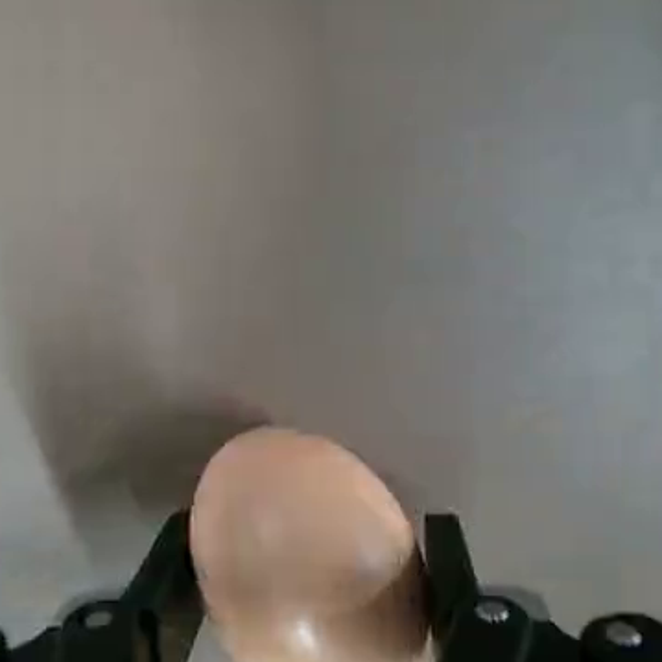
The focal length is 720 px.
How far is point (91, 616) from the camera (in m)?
0.11
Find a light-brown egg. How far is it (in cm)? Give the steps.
Position in the image: (305, 568)
Edges: (199, 592), (418, 552)
Size in the image = √((418 - 199)² + (592 - 552)²) = 223 px
Actual size ≈ 4.1 cm
Depth = focal length × actual size / size in the image = 720 × 4.1 / 223 = 13.2 cm
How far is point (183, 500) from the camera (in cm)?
15.5
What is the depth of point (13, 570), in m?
0.15
